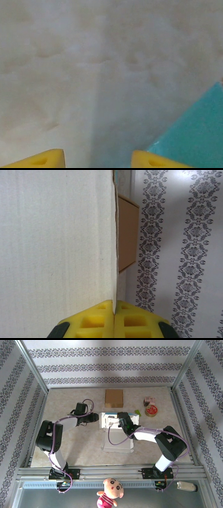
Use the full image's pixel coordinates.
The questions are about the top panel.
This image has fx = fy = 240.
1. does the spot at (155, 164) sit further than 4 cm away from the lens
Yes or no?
yes
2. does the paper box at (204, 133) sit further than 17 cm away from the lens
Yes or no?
no
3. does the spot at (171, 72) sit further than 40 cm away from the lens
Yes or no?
no
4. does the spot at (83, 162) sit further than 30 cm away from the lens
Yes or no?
no
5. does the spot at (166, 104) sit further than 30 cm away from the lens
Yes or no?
no
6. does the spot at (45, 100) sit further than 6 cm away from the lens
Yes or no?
yes
